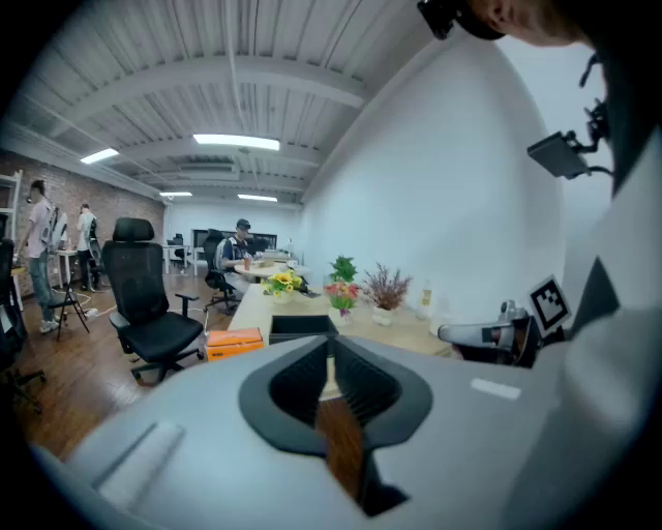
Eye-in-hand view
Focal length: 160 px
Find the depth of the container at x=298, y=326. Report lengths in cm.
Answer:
The camera is separated from the container at x=298, y=326 by 53 centimetres.
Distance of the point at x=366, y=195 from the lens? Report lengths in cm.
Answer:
In camera coordinates, the point at x=366, y=195 has a depth of 166 centimetres.
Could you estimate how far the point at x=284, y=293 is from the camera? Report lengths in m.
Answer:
The camera is separated from the point at x=284, y=293 by 0.83 metres.
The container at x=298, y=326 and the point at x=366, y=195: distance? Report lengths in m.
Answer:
Straight-line distance, the container at x=298, y=326 to the point at x=366, y=195: 1.59 metres.
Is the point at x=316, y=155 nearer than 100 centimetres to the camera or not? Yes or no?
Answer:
no
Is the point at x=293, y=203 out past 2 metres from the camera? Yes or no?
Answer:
yes
